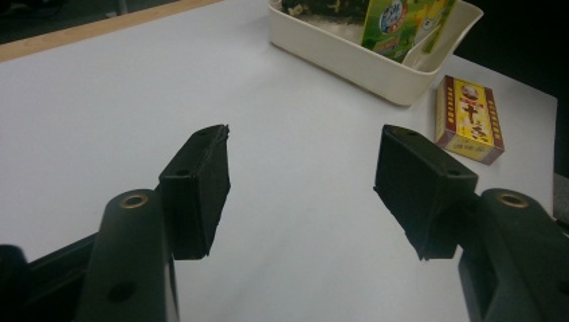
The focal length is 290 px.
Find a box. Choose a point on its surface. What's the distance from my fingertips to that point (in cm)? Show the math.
Where the fingertips would meet: at (297, 148), depth ≈ 10.8 cm
Box: at (469, 132), depth ≈ 29.3 cm
Forward = object depth − fingertip depth = 29.3 − 10.8 = 18.5 cm
Right of the fingertips ≈ 18.2 cm
Down from the fingertips ≈ -2.5 cm
Distance = √(forward² + right² + down²) = √(18.5² + 18.2² + (-2.5)²) = 26.1 cm
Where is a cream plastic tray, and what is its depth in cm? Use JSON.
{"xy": [397, 81], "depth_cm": 31.9}
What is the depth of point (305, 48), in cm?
36.6
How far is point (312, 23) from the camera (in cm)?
38.8
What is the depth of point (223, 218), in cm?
21.2
